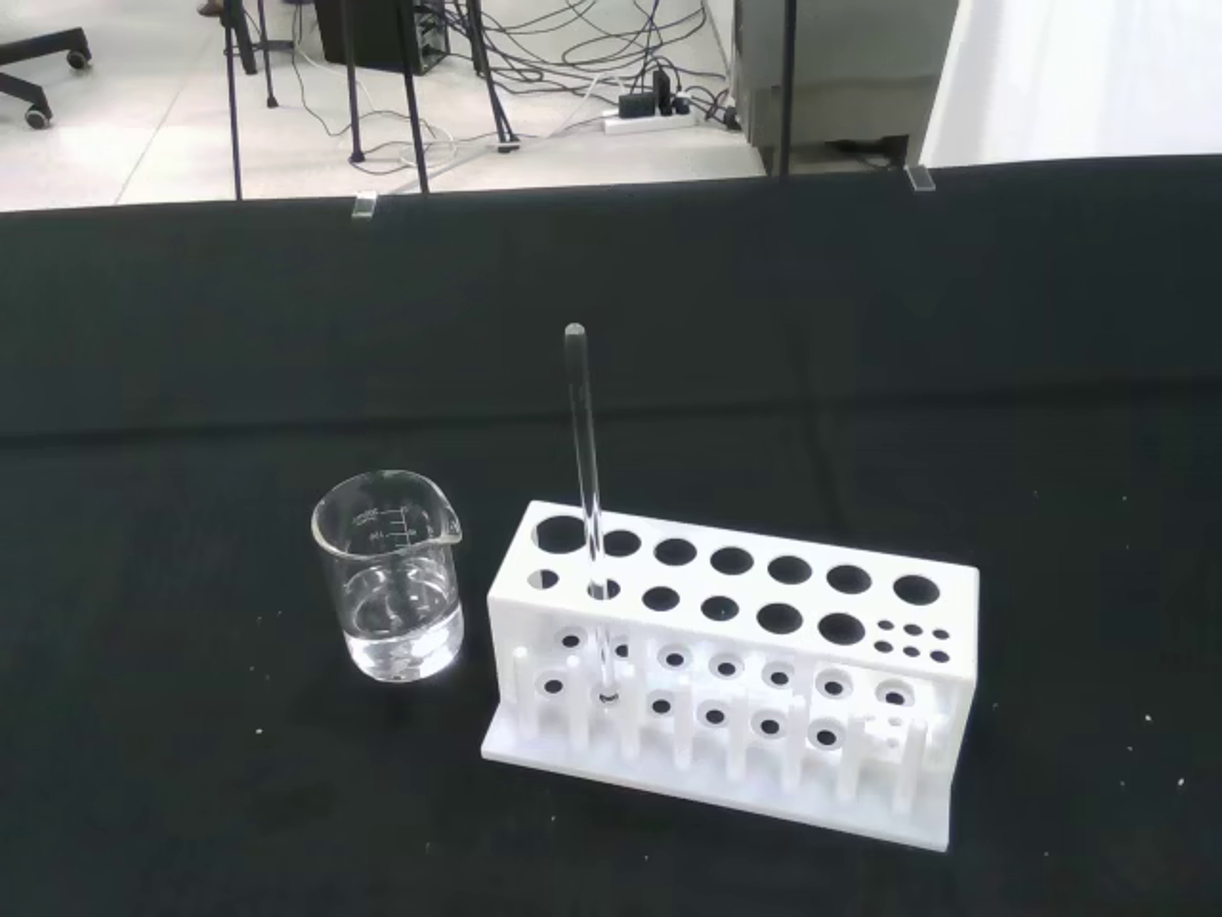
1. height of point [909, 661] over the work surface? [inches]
3 inches
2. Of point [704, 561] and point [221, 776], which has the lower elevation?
Point [221, 776]
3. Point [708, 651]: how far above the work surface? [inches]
3 inches
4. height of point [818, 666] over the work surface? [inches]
3 inches
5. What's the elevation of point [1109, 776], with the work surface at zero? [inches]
0 inches
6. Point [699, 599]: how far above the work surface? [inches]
4 inches
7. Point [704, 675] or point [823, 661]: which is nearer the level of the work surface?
Point [704, 675]
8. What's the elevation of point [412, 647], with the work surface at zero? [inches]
1 inch
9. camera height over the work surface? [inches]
20 inches
